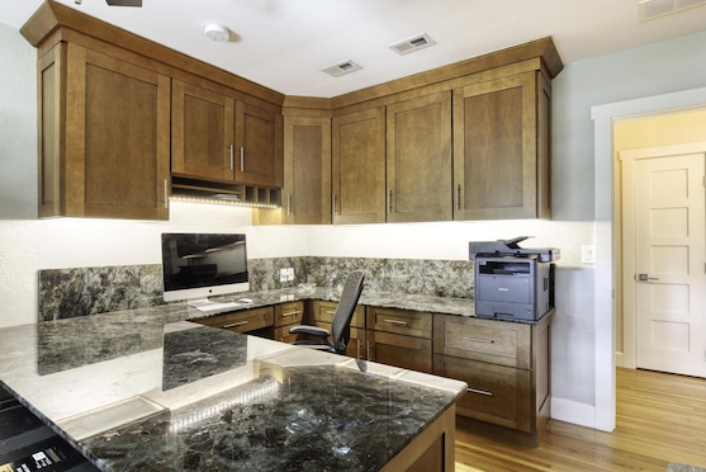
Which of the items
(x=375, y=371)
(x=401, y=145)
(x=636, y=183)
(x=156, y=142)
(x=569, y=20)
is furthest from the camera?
(x=636, y=183)

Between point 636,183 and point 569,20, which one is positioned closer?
point 569,20

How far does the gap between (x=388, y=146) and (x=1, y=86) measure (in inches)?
97.4

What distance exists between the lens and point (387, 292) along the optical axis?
3537 mm

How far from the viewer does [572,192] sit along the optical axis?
9.00 ft

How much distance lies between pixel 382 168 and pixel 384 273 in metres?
1.00

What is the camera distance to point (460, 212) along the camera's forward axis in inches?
112

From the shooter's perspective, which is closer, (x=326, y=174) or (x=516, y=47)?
(x=516, y=47)

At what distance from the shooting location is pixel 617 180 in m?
4.00

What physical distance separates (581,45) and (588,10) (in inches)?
16.9

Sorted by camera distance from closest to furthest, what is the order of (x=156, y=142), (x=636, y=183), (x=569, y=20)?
1. (x=569, y=20)
2. (x=156, y=142)
3. (x=636, y=183)

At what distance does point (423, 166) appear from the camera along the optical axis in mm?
3011

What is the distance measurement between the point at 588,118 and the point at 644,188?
1785mm

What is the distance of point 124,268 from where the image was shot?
277 centimetres

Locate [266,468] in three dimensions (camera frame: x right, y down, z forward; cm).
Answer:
(-17, 47, 78)

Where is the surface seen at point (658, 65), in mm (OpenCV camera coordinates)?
(2026, -1130, 2461)

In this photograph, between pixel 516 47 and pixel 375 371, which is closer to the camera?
pixel 375 371

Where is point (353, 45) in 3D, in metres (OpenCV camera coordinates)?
(0.00, -1.25, 2.53)

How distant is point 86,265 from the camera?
2592 millimetres

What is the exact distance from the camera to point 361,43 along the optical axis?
2516 millimetres

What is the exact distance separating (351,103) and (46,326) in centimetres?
266

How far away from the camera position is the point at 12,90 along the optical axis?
7.64 feet

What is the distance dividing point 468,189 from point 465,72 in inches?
33.4
